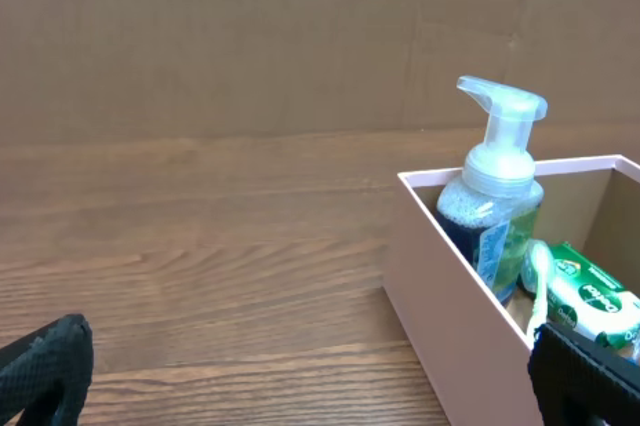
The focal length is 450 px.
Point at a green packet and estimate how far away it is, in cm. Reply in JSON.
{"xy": [593, 306], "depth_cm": 30.7}
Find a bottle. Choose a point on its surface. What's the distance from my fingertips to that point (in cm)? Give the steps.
Where the fingertips would meet: pixel (311, 338), depth ≈ 9.5 cm
Bottle: pixel (493, 197), depth ≈ 27.7 cm
Forward = object depth - fingertip depth = 27.7 - 9.5 = 18.2 cm
Right of the fingertips ≈ 11.1 cm
Down from the fingertips ≈ -2.2 cm
Straight-line distance = √(forward² + right² + down²) = √(18.2² + 11.1² + (-2.2)²) = 21.4 cm
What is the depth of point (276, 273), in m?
0.374
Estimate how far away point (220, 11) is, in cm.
53.6
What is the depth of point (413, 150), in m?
0.587
